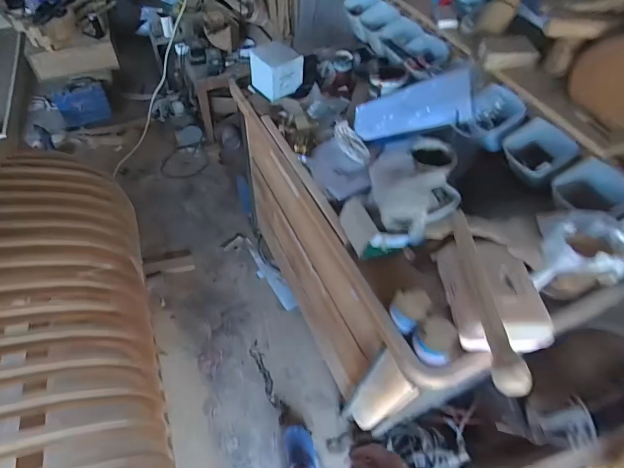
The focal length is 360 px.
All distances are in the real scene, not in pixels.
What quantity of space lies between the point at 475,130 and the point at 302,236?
20.70 inches

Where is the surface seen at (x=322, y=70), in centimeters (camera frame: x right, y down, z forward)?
(2.9, -53.7, 120.6)

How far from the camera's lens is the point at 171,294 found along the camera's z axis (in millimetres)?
1616

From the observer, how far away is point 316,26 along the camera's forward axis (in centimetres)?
173.7

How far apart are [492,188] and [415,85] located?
1.108 feet

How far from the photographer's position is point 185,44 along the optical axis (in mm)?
1947

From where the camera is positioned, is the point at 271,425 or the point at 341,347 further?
the point at 271,425

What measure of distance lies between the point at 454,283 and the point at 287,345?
3.152 feet

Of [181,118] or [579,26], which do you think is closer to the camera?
[579,26]

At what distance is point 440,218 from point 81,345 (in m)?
0.974

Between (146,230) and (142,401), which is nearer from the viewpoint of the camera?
(142,401)

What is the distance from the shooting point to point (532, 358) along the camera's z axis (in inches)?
43.24

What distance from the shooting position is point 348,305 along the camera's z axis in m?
0.942

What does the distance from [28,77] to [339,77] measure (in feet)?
6.937

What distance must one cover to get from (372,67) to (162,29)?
1547 mm

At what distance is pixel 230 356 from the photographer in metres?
1.481

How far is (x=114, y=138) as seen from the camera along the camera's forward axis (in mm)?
2090

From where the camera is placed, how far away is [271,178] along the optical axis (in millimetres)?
1223

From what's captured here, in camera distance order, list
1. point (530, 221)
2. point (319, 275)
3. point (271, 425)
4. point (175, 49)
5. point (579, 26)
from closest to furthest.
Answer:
point (579, 26) < point (530, 221) < point (319, 275) < point (271, 425) < point (175, 49)

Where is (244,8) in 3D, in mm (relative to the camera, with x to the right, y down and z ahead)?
(-363, -1202, 1909)

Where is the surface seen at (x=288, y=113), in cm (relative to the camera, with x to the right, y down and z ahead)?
(-7.6, -36.7, 111.0)

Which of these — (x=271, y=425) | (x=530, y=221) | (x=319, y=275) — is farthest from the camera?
(x=271, y=425)

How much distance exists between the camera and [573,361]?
101.0cm
